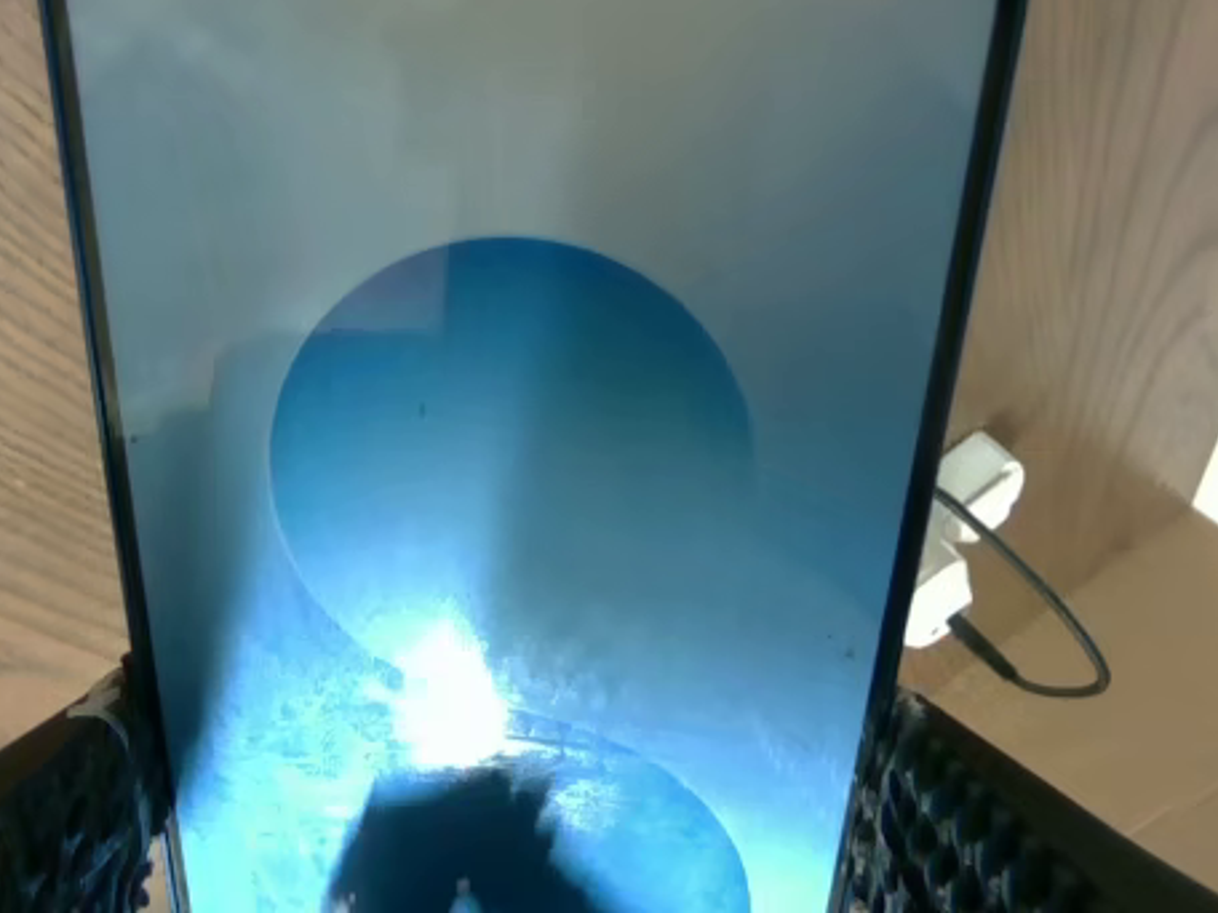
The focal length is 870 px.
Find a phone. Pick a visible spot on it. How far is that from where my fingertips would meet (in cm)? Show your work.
Where the fingertips would meet: pixel (511, 740), depth: about 9.5 cm
Phone: pixel (527, 206), depth: about 7.2 cm
Ahead = object depth - fingertip depth = 7.2 - 9.5 = -2.3 cm
Right of the fingertips: about 0.2 cm
Down from the fingertips: about -5.3 cm
Distance = sqrt(ahead^2 + right^2 + down^2) = sqrt((-2.3)^2 + 0.2^2 + (-5.3)^2) = 5.8 cm
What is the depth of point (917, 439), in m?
0.079
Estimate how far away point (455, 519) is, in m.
0.082
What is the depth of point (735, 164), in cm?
7.1
